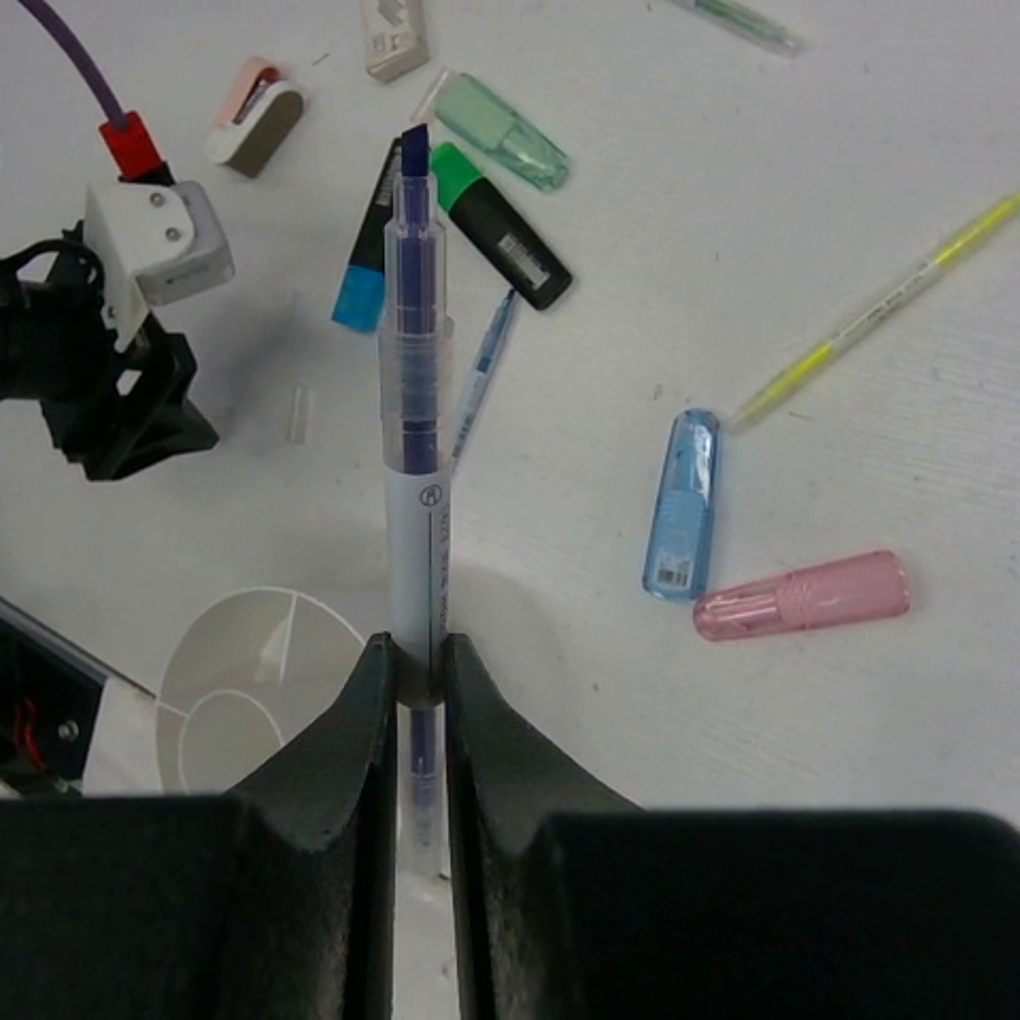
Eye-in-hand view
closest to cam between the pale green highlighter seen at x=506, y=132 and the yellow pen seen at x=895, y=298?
I'd say the yellow pen.
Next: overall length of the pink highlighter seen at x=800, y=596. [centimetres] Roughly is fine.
Approximately 9cm.
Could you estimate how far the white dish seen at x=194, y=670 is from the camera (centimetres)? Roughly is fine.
It's 42cm away.
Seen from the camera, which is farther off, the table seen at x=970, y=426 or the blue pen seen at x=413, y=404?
The table is more distant.
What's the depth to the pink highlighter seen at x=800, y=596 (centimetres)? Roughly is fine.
The camera is 35cm from the pink highlighter seen at x=800, y=596.
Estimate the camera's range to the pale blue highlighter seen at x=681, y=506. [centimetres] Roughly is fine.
37cm, roughly.
